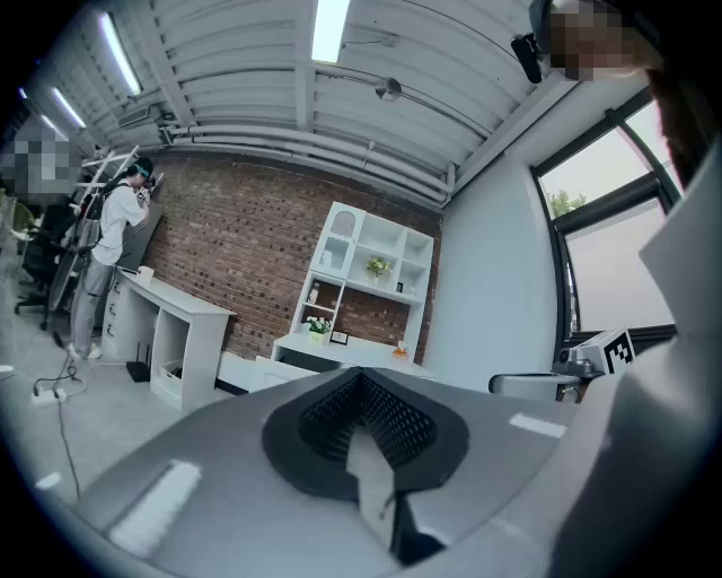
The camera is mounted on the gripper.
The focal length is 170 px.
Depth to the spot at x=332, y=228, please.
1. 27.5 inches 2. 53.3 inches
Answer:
2
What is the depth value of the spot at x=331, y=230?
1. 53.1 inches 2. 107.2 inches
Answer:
1
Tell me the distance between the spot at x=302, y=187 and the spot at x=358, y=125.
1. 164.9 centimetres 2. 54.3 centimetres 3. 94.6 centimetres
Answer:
3
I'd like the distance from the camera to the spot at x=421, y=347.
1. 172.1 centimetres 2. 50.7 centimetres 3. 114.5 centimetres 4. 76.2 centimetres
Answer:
1
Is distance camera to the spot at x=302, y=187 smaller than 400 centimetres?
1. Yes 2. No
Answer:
1
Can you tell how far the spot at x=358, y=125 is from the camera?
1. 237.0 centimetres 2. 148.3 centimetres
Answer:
2
